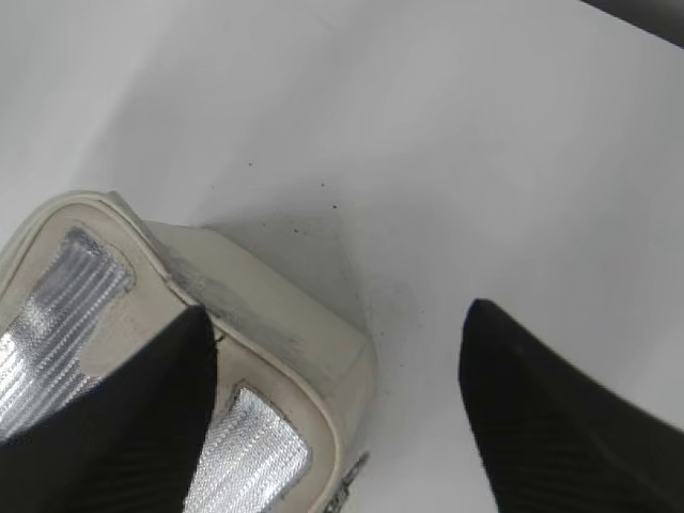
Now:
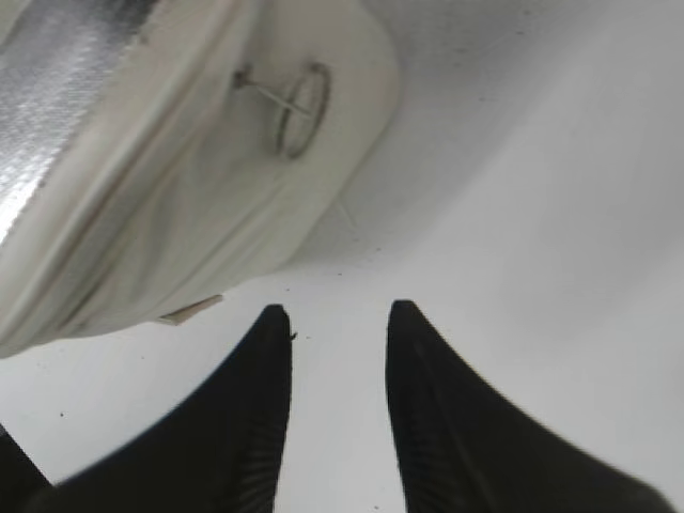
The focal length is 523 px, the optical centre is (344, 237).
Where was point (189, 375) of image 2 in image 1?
out of view
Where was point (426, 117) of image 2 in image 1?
[392, 387]
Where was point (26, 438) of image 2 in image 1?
out of view
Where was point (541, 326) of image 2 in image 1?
out of view
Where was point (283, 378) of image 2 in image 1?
on the gripper
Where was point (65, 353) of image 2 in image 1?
out of view
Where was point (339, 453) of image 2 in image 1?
out of view
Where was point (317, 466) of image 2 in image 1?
out of view
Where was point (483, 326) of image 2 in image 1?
out of view
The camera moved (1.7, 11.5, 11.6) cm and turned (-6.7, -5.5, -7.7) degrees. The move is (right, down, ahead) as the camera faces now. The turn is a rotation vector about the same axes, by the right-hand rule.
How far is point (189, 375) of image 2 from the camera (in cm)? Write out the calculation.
In image 1: out of view, so can't triangulate
Estimated depth: about 27.2 cm
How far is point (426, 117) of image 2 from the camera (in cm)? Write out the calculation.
In image 1: (392, 387)
Lens distortion: small
With the camera's turn undone = (392, 387) rotated by (6.7, 5.5, 7.7) degrees = (425, 332)
Parallax in y = 332 - 117 = 215 px
Pixels from centre = 332 - 237 = 95 px
Depth = (focal length * move down - pixels from centre * move ahead) / parallax = (523 * 11.5 - 95 * 11.6) / 215 = (6014.5 - 1102) / 215 = 4912.5 / 215 = 22.8 cm
